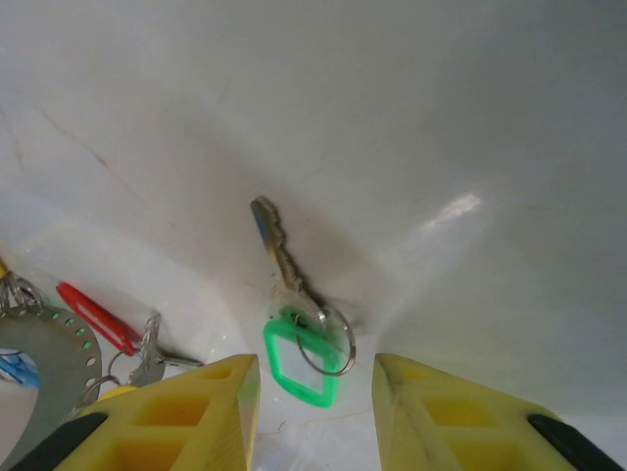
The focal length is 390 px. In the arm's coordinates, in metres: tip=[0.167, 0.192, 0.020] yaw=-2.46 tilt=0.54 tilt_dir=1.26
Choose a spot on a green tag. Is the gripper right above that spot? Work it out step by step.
Green tag: at (277, 329)
Going straight down, the gripper lands at: (327, 353)
Gap right in the picture ~ -0.014 m
Gap up in the picture ~ 0.001 m
Picture right, in the arm's axes = (cos(yaw), sin(yaw)) = (cos(-2.46), sin(-2.46)) = (-0.777, -0.630)
Picture up, in the arm's axes = (-sin(yaw), cos(yaw)) = (0.630, -0.777)
Move = gap right * picture right + gap up * picture up = -0.014 * (-0.777, -0.630) + 0.001 * (0.630, -0.777) = (0.012, 0.008) m
Target = tip + move = (0.167, 0.192) + (0.012, 0.008) = (0.179, 0.200) m
Distance to move = sqrt(0.012**2 + 0.008**2) = 0.014 m
Lined up (within 0.02 m)? 0.014 < 0.02, so yes
